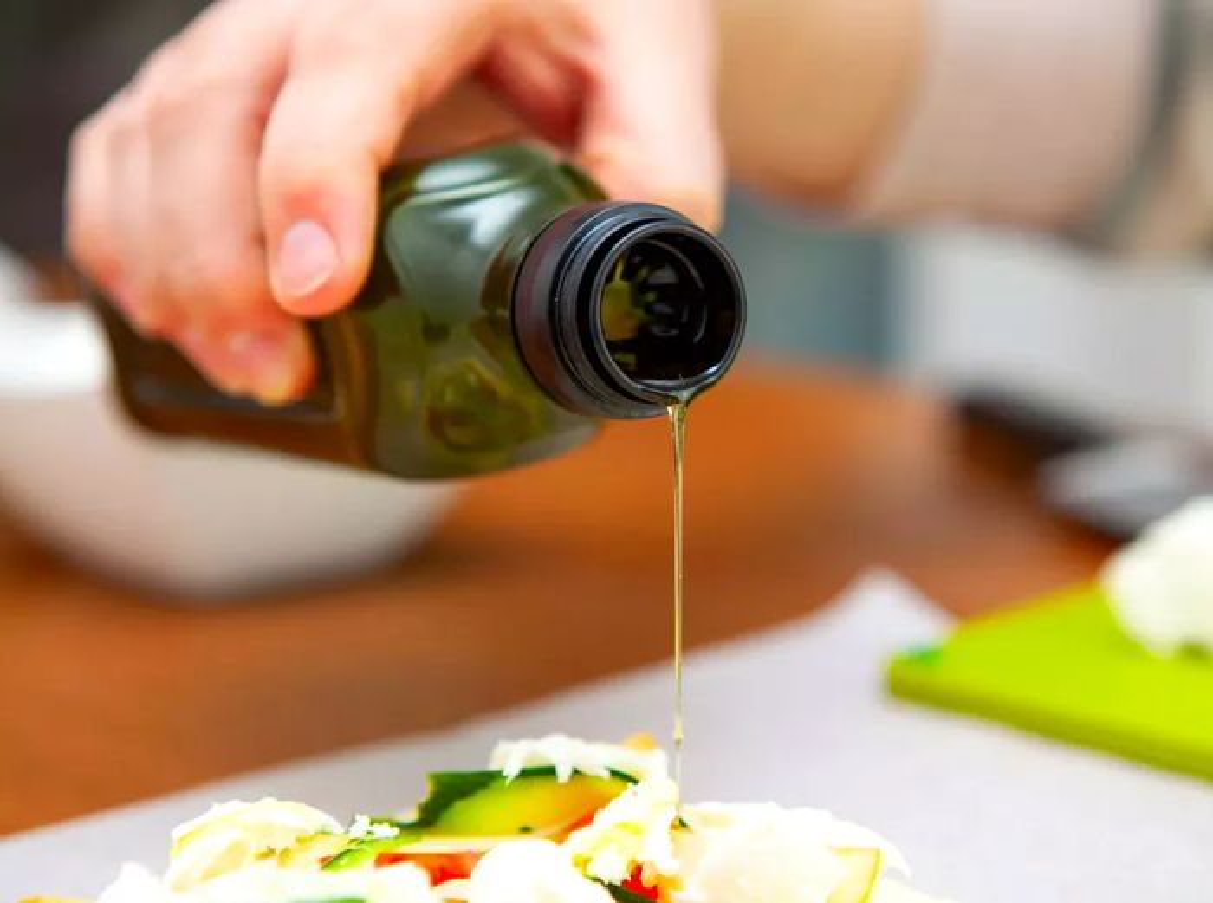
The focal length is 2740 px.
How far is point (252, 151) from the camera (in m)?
0.517
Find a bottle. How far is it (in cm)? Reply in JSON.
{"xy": [479, 326], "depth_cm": 47.3}
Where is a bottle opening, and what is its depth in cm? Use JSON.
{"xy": [669, 311], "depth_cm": 46.0}
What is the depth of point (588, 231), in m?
0.423
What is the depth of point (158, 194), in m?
0.528
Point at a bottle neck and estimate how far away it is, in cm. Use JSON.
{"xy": [626, 309], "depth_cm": 46.6}
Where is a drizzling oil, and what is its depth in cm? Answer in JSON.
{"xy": [678, 581], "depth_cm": 46.2}
